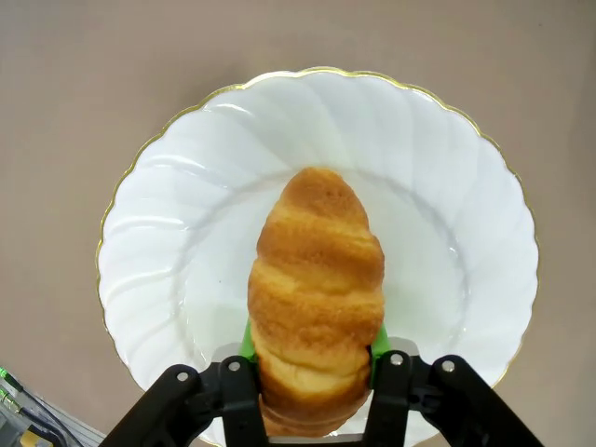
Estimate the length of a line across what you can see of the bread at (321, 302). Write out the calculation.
Physical span ≈ 4.7 cm
Edge pixels: (248, 302), (383, 302)
Apparent span = 383 - 248 = 135 px
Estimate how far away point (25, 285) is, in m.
0.167
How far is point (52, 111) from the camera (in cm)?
13.3
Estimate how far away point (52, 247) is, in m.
0.157
